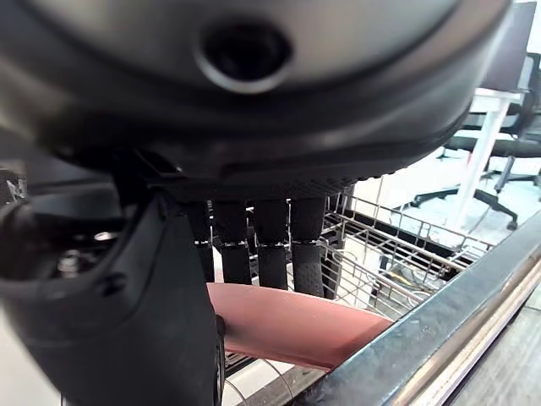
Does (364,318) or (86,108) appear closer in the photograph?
(86,108)

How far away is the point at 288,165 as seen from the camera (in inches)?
2.41

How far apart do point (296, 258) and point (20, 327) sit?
0.119 meters

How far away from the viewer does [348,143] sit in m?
0.060

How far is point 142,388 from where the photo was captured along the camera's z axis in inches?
2.22

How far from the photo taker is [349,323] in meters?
0.119

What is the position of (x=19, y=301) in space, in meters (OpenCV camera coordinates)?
(-0.040, 0.014, 0.040)

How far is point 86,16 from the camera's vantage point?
0.037m

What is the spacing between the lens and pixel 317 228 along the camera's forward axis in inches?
5.57

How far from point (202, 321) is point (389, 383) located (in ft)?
0.231

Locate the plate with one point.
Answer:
[291,327]

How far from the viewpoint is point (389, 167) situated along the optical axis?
6.7 cm

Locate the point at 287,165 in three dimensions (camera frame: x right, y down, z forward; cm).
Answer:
(0.4, -1.1, 6.1)

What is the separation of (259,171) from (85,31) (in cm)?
3.8

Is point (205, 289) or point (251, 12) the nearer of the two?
point (251, 12)

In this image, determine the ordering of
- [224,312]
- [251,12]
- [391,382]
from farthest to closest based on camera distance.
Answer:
[224,312] > [391,382] > [251,12]

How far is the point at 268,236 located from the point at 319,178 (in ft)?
0.257

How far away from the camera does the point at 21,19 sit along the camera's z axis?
0.035 metres
